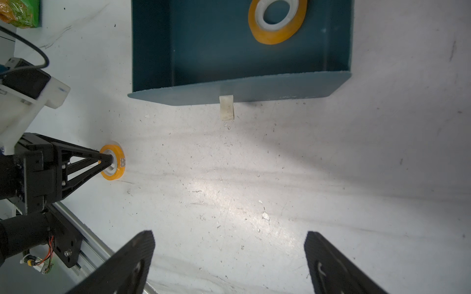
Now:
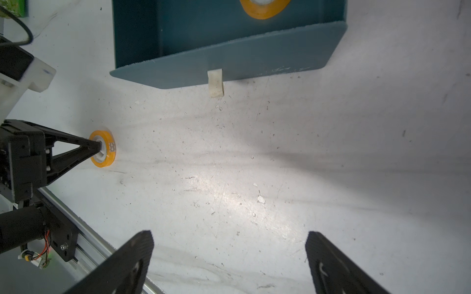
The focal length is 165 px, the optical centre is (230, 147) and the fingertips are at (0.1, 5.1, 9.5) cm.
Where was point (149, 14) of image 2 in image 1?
[163, 36]
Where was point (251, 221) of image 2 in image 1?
[255, 236]
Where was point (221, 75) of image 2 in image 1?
[232, 100]
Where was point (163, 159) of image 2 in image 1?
[171, 172]
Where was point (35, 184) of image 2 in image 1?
[50, 197]
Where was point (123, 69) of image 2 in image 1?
[140, 92]
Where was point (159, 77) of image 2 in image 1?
[173, 98]
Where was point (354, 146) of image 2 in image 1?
[355, 170]
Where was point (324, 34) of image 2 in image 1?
[331, 78]
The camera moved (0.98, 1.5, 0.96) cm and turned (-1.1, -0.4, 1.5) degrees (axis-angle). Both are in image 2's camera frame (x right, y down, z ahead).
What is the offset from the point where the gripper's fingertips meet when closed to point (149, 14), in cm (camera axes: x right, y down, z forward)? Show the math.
Match in image 1: (163, 36)
Lens distortion: small
Corrected for the turn = (163, 36) rotated by (1.1, 0.4, -1.5) degrees = (161, 33)
Disparity in y = 33 - 14 = 19 px
Pixels from centre = 33 - 147 = -114 px
Depth = (focal length * move down - pixels from centre * move ahead) / disparity = (165 * 1.5 - (-114) * 0.96) / 19 = (247.5 - (-109.44)) / 19 = 356.94 / 19 = 18.8 cm
Right of the camera ≈ -9.3 cm
Down from the camera ≈ -14.2 cm
Offset = (right, down, depth) - fingertips = (-9.3, -14.2, 18.8) - (0.1, 5.1, 9.5) = (-9.4, -19.3, 9.3) cm
Between the fingers? no
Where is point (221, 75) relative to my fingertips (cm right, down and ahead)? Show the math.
Match in image 1: (232, 100)
Lens distortion: small
Corrected for the turn = (232, 100) rotated by (1.1, 0.4, -1.5) degrees = (232, 97)
Disparity in y = 97 - 75 = 22 px
Pixels from centre = 97 - 147 = -50 px
Depth = (focal length * move down - pixels from centre * move ahead) / disparity = (165 * 1.5 - (-50) * 0.96) / 22 = (247.5 - (-48)) / 22 = 295.5 / 22 = 13.4 cm
Right of the camera ≈ -0.7 cm
Down from the camera ≈ -5.5 cm
Offset = (right, down, depth) - fingertips = (-0.7, -5.5, 13.4) - (0.1, 5.1, 9.5) = (-0.8, -10.6, 3.9) cm
Between the fingers? no
